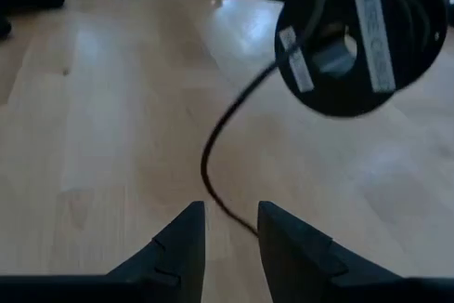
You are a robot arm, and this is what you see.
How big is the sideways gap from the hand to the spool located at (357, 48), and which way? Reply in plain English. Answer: To line the gripper up with the spool located at (357, 48), it needs to move 58 mm to the right.
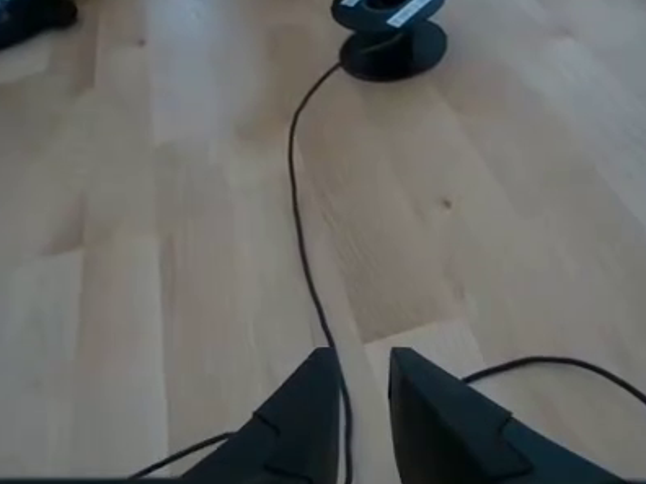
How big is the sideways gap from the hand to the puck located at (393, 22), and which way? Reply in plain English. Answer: To line the gripper up with the puck located at (393, 22), it needs to move 33 mm to the right.
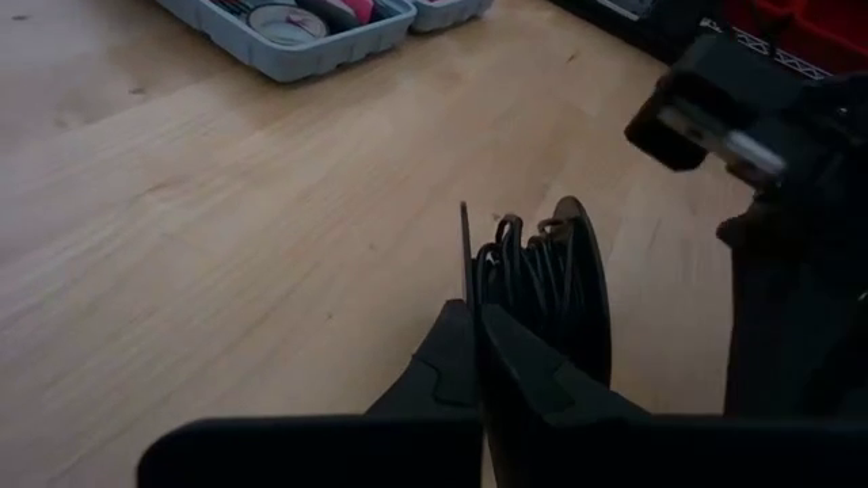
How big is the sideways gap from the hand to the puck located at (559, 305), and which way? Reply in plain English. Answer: To line the gripper up with the puck located at (559, 305), it needs to move 24 mm to the right.
